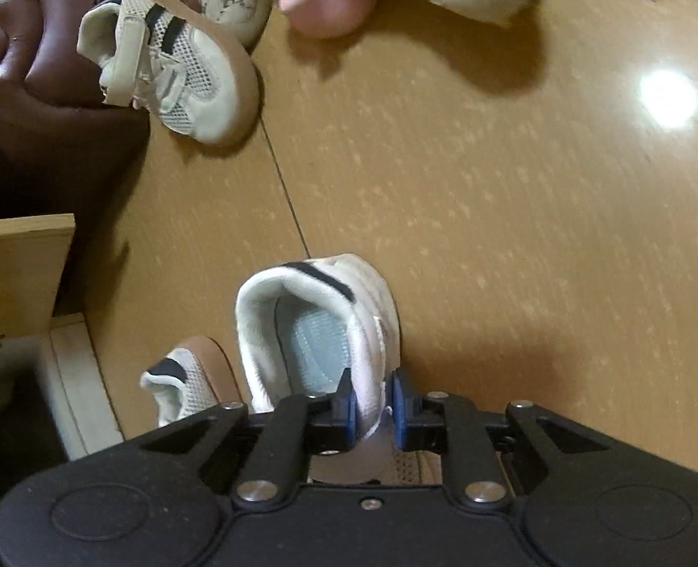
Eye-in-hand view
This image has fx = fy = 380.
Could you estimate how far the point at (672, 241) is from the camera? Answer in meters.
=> 0.120 m.
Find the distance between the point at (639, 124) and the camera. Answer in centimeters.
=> 12.1 cm.
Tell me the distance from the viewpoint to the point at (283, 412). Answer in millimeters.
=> 88 mm.
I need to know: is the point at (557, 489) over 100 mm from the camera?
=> No.
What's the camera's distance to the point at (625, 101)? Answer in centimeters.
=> 12.3 cm.
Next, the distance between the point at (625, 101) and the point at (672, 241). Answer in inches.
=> 2.6 in.
